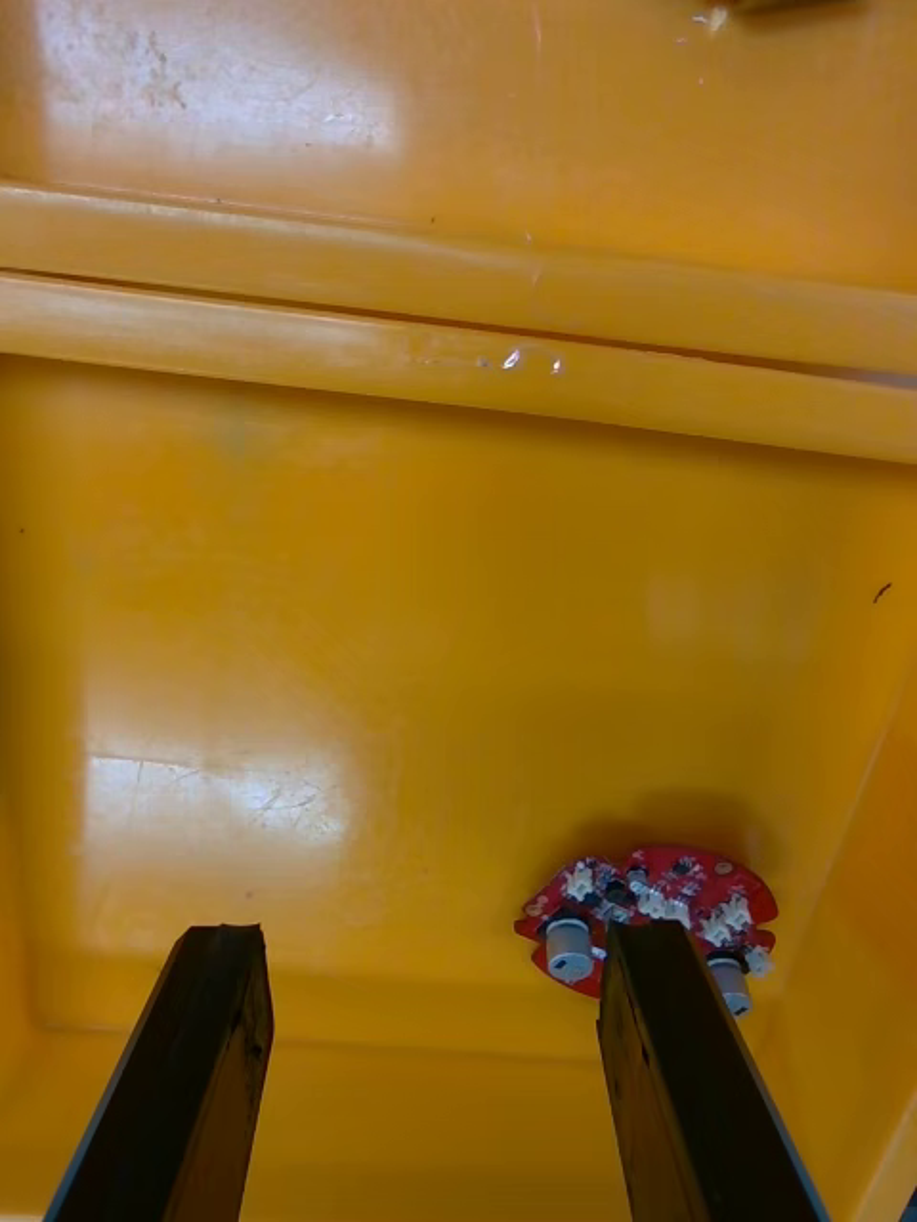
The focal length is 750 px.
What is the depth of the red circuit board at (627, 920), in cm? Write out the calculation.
True span ~ 9.4 cm
Endpoints: (524, 906), (774, 941)
Apparent span = sqrt((774 - 524)**2 + (941 - 906)**2) = 252 px
Depth = focal length * true span / apparent span = 750 * 9.4 / 252 = 28.0 cm
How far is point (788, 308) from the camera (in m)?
0.15
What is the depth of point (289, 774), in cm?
25.9
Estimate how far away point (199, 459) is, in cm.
21.9
